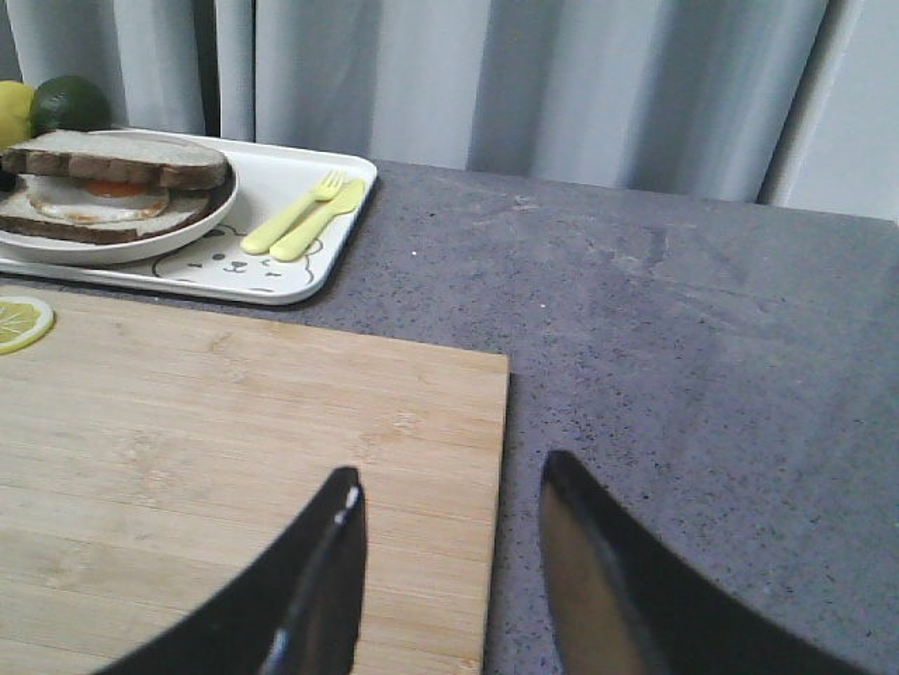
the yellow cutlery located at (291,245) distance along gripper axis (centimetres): 42
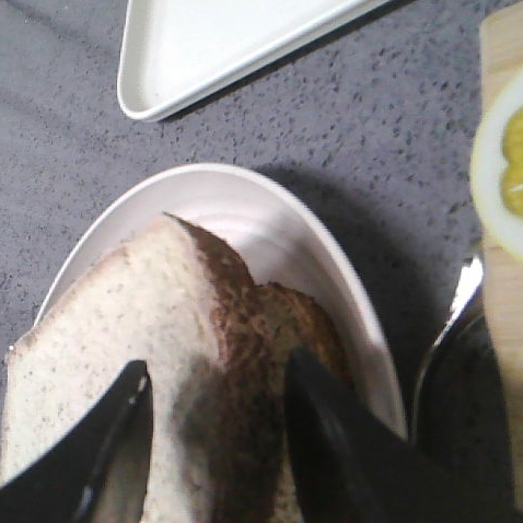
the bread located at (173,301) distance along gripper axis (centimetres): 2
